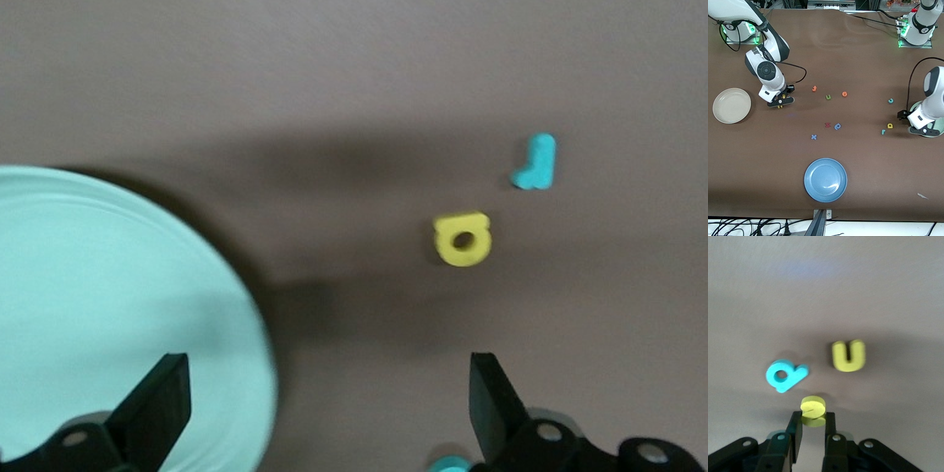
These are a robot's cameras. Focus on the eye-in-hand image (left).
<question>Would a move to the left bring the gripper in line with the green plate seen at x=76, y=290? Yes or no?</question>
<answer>yes</answer>
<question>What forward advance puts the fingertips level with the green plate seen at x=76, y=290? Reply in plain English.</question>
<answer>The green plate seen at x=76, y=290 lies ahead of the gripper tips, along the gripper axis, by 5.6 cm.</answer>
